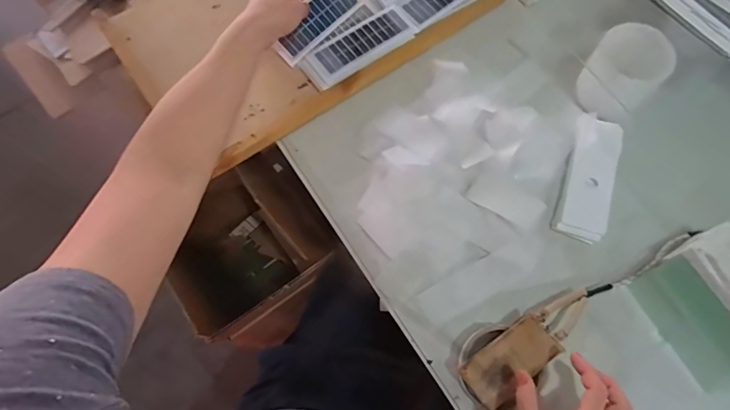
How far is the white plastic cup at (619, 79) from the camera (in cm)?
54.1
